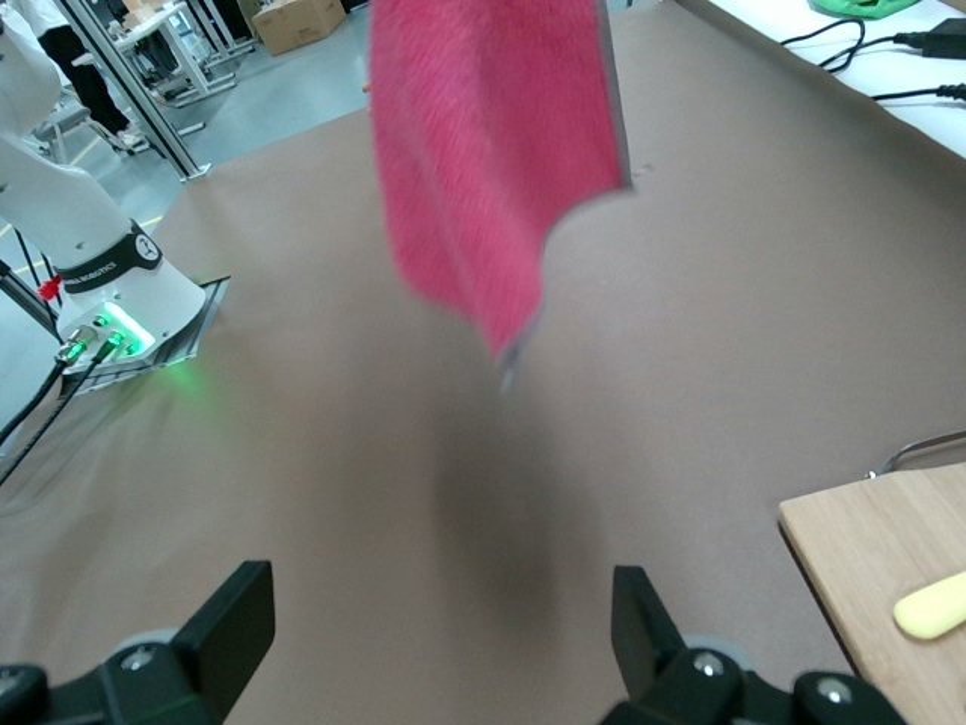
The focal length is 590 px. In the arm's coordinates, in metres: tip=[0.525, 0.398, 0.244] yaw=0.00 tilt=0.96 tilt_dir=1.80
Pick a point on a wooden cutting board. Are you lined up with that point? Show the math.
Wooden cutting board: at (873, 539)
Going straight down, the gripper lands: below the picture
Error right in the picture ≈ 0.187 m
Error up in the picture ≈ 0.103 m
Picture right, in the arm's axes = (cos(yaw), sin(yaw)) = (cos(0.00), sin(0.00)) = (1.000, 0.000)
Picture up, in the arm's axes = (-sin(yaw), cos(yaw)) = (0.000, 1.000)
Move = error right * picture right + error up * picture up = 0.187 * (1.000, 0.000) + 0.103 * (0.000, 1.000) = (0.187, 0.103) m
New position = tip + move = (0.525, 0.398) + (0.187, 0.103) = (0.712, 0.501) m
Length of the move = sqrt(0.187^2 + 0.103^2) = 0.213 m
Lined up (within 0.02 m)? 0.213 >= 0.02, so no
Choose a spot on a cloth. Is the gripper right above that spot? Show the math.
Cloth: at (498, 124)
Going straight down, the gripper lands: below the picture
Error right in the picture ≈ 0.035 m
Error up in the picture ≈ 0.184 m
Picture right, in the arm's axes = (cos(yaw), sin(yaw)) = (cos(0.00), sin(0.00)) = (1.000, 0.000)
Picture up, in the arm's axes = (-sin(yaw), cos(yaw)) = (0.000, 1.000)
Move = error right * picture right + error up * picture up = 0.035 * (1.000, 0.000) + 0.184 * (0.000, 1.000) = (0.035, 0.184) m
New position = tip + move = (0.525, 0.398) + (0.035, 0.184) = (0.560, 0.582) m
Length of the move = sqrt(0.035^2 + 0.184^2) = 0.187 m
Lined up (within 0.02 m)? 0.187 >= 0.02, so no
